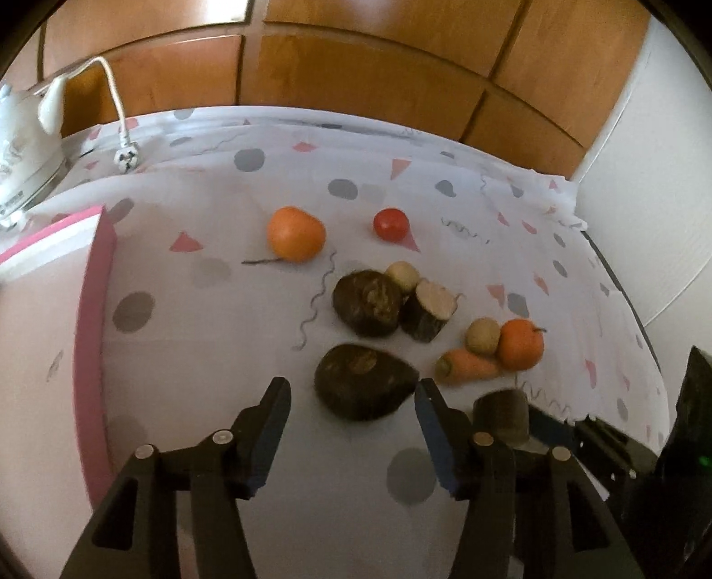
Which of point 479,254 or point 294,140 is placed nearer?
point 479,254

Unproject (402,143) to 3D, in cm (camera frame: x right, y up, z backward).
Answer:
(7.1, 22.6, -38.3)

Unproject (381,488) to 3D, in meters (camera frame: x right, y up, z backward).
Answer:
(0.013, -0.096, -0.110)

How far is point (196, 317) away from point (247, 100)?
0.352 meters

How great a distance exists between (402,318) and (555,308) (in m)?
0.205

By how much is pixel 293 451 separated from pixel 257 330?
70mm

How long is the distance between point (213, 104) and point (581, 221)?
0.705 m

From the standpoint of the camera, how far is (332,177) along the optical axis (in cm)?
27.1

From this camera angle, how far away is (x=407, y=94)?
362 millimetres

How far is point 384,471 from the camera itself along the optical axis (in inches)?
4.57

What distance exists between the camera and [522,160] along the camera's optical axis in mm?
483

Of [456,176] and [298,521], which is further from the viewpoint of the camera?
[456,176]

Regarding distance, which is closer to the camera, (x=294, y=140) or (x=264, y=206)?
(x=264, y=206)

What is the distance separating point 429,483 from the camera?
11.6cm

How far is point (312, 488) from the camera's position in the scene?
0.103m

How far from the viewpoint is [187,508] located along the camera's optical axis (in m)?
0.078

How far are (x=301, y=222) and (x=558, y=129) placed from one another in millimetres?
632

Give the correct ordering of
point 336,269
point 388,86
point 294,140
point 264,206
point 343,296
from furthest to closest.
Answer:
point 388,86 → point 294,140 → point 264,206 → point 336,269 → point 343,296

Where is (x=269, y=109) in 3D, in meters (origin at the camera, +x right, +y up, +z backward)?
(-0.121, 0.259, -0.322)

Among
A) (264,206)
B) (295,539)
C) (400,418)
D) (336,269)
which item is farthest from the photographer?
(264,206)

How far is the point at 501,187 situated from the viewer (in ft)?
1.132

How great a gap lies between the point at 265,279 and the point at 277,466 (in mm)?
113

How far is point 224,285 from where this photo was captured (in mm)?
161
